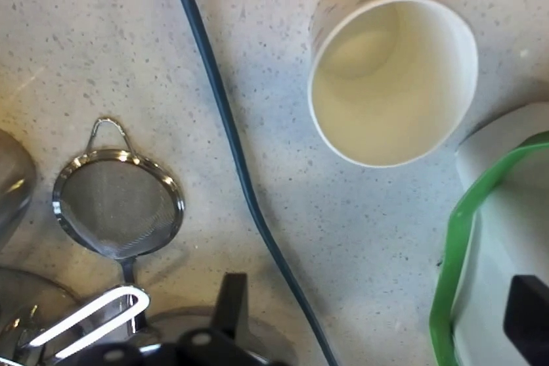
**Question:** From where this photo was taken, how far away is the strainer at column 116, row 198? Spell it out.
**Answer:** Thirty-eight centimetres.

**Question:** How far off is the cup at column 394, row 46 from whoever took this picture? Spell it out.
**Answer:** Thirty-three centimetres.

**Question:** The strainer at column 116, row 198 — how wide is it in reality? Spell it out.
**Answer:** Ten centimetres.

